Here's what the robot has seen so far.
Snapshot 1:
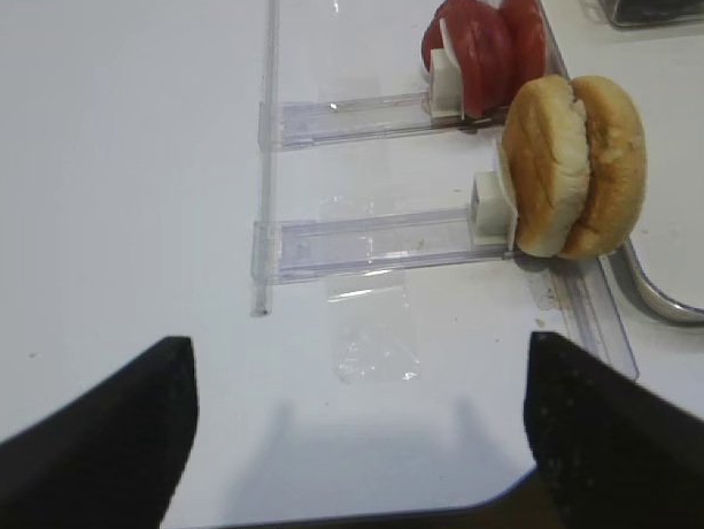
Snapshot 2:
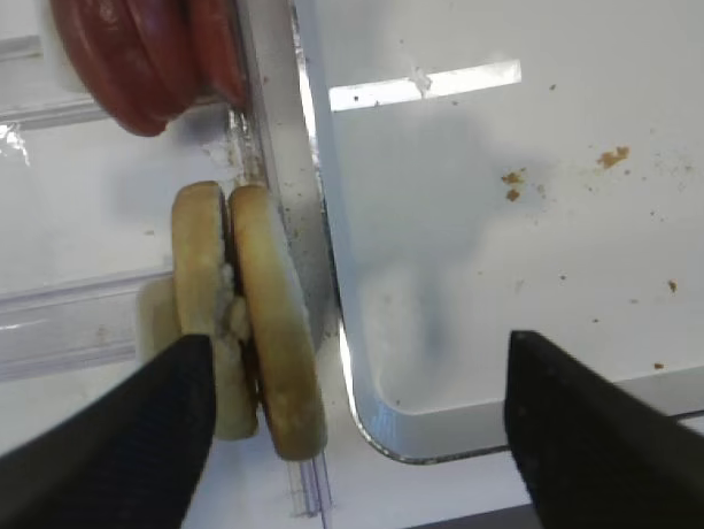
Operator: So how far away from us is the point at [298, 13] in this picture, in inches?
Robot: 9.0in
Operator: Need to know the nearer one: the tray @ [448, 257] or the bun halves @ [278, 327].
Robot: the bun halves
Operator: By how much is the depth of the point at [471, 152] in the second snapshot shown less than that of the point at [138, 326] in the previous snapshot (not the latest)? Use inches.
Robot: 3.0in
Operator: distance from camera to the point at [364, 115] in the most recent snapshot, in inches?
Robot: 9.3in
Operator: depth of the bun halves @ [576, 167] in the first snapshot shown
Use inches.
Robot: 9.5in
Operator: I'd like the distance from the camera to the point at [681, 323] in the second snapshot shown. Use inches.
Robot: 10.0in
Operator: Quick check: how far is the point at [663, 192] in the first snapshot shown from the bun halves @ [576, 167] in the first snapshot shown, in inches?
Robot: 4.6in
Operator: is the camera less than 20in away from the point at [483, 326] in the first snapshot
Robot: yes
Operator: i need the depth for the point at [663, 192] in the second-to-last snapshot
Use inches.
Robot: 12.7in
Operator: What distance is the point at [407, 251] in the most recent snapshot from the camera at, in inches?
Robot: 9.6in
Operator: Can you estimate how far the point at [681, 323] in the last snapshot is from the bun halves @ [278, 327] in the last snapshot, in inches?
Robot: 7.7in
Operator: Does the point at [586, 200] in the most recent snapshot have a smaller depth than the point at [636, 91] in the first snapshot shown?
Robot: yes
